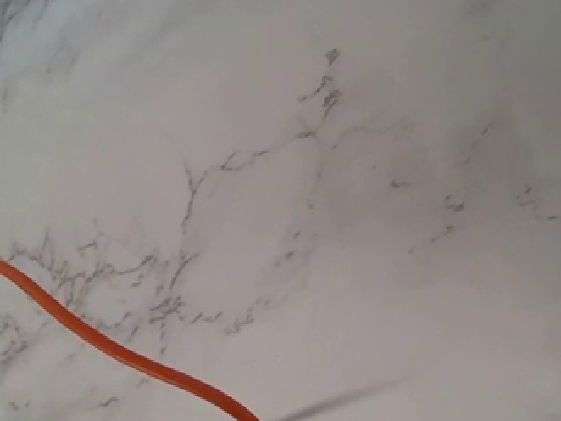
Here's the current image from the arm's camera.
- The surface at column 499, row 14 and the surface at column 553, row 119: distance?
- 2.6cm
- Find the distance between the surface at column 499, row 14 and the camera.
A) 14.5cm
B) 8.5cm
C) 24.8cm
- A
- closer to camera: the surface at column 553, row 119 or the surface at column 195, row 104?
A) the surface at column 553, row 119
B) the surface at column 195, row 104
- A
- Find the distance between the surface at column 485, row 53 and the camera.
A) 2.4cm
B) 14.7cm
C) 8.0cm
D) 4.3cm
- B
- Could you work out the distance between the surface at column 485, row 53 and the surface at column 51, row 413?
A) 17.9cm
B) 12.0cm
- A
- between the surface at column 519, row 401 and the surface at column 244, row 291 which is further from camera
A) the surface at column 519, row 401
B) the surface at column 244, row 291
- B
